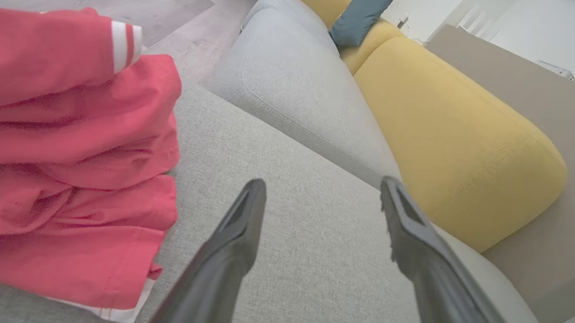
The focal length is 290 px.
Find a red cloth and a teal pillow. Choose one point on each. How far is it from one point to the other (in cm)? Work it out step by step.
Red cloth: at (59, 134), depth ≈ 15.8 cm
Teal pillow: at (367, 5), depth ≈ 183.6 cm
Offset in the image plane ≈ 106.4 cm
Depth offset = 183.6 - 15.8 = 167.8 cm
Distance = √(offset in the image plane² + depth offset²) = √(106.4² + 167.8²) = 198.7 cm
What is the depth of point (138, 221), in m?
0.193
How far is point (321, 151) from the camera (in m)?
0.689
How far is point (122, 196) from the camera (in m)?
0.193
